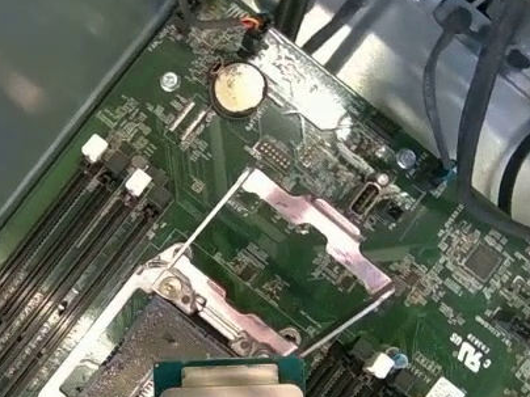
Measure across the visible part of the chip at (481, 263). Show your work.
Real size ≈ 1.3 cm
Endpoints: (472, 273), (495, 250)
Size in the image = √((495 − 472)² + (273 − 250)²) = 33 px
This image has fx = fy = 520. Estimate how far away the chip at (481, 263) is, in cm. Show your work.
Depth = focal length × real size ÷ size in the image = 520 × 1.3 ÷ 33 = 20.5 cm
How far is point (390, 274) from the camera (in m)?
0.214
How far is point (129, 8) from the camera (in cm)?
17.6
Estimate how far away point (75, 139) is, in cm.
20.9
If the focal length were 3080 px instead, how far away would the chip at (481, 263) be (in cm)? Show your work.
Depth = focal length × real size ÷ size in the image = 3080 × 1.3 ÷ 33 = 121.3 cm
